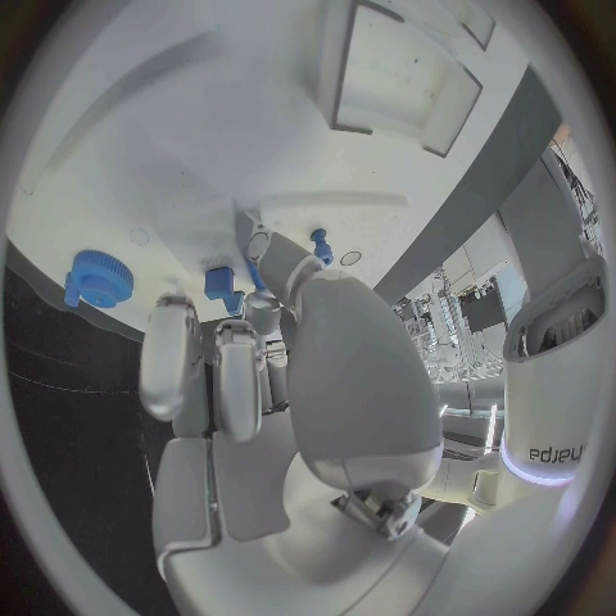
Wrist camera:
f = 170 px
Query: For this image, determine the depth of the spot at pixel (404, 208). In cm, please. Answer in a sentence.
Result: The spot at pixel (404, 208) appears at a camera distance of 11.5 centimeters.
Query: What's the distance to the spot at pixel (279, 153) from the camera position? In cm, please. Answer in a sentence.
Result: Looking through the camera, the spot at pixel (279, 153) is about 7.2 centimeters away.
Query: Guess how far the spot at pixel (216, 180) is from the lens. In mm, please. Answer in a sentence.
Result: In this image, the depth of the spot at pixel (216, 180) is roughly 74 millimeters.
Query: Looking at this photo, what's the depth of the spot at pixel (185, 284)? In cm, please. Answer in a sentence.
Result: The camera is separated from the spot at pixel (185, 284) by 13.9 centimeters.
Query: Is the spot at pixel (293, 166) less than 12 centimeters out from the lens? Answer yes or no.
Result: yes
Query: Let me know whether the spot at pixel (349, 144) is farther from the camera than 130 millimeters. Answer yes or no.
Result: no
